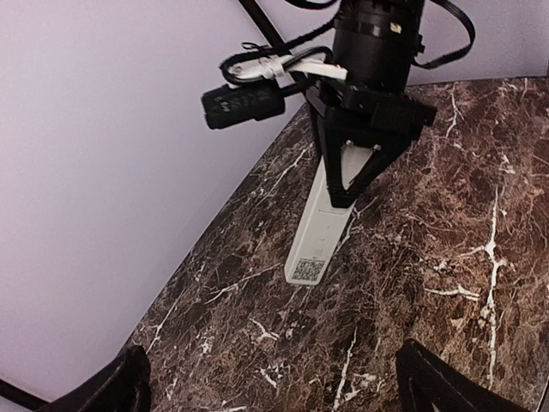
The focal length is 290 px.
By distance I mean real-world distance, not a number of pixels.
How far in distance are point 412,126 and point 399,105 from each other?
0.019m

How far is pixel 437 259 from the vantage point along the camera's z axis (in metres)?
0.328

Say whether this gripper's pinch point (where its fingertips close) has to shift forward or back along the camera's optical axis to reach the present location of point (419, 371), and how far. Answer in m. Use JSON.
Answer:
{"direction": "back", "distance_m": 0.018}

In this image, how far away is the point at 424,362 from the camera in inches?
2.86

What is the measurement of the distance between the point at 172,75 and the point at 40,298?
608 mm

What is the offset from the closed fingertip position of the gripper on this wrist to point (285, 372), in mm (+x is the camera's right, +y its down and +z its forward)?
(21, 164, 253)

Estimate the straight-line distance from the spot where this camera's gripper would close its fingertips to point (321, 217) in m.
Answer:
0.170

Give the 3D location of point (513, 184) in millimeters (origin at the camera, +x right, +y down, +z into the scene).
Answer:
(345, -32, 312)

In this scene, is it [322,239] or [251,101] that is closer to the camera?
[251,101]

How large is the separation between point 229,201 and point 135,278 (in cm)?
30.2

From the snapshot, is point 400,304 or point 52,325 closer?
point 400,304

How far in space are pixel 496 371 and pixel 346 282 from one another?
232 millimetres

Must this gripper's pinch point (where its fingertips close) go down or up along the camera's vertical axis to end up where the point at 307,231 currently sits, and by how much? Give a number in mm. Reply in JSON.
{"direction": "up", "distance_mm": 33}

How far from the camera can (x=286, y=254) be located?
0.496 m

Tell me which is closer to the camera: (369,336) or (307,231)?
(307,231)

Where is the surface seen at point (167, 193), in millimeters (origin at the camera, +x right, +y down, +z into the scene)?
(-237, -32, 674)

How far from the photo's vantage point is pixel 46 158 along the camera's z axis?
0.490 meters

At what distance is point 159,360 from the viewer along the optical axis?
48.8cm

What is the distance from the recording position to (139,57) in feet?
1.936

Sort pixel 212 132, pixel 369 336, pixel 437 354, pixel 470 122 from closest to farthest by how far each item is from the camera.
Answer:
pixel 437 354 → pixel 369 336 → pixel 470 122 → pixel 212 132

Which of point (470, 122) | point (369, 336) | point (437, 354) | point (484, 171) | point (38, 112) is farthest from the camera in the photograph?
point (38, 112)

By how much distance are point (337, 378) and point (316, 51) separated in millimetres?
337

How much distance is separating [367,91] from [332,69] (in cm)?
2.9

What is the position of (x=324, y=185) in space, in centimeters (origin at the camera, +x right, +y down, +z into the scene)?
(4.7, -1.7, 23.8)

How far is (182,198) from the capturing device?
69.9 centimetres

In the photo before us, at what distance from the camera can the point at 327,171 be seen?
215 millimetres

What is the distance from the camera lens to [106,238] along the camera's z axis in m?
0.588
